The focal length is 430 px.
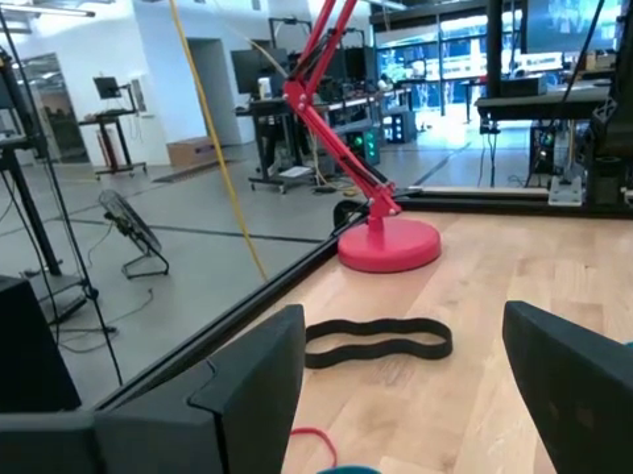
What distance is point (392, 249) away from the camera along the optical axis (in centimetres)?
55.0

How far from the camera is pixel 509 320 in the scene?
9.7 cm

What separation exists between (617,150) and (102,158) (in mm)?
6171

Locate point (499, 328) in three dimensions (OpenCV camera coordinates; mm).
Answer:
(176, 88, 393)

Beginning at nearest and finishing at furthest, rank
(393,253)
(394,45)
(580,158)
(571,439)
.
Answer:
(571,439)
(393,253)
(580,158)
(394,45)

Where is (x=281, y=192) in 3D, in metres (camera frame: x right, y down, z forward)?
(-0.340, -0.448, 4.414)

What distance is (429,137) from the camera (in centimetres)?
481.1

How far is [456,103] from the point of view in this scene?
447.8 centimetres

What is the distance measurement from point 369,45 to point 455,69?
940 mm

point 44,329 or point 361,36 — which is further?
point 361,36

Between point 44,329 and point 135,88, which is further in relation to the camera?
point 135,88

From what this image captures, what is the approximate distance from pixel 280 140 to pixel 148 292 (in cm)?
301.4

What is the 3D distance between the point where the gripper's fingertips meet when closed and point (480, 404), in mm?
246

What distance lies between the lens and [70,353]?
6.580 ft

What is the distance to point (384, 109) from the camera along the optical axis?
15.436 ft

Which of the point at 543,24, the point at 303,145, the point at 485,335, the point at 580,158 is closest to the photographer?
the point at 485,335

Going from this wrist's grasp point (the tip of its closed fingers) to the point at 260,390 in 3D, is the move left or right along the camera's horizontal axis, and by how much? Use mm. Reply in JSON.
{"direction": "left", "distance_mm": 31}

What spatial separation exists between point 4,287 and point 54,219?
266.9cm

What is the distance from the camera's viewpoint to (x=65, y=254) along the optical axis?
3054 mm

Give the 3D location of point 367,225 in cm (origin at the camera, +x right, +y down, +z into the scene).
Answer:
(7.7, -1.7, 63.6)

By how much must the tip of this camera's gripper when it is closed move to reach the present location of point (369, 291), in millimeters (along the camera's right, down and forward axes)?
(42, 45, 395)

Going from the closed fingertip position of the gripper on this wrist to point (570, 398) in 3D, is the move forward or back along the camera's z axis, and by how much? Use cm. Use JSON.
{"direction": "back", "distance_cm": 3.5}

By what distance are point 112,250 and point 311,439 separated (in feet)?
10.94

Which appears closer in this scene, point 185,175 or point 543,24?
point 543,24

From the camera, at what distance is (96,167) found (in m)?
5.83

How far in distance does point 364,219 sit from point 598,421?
652mm

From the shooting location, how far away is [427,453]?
27.5 cm
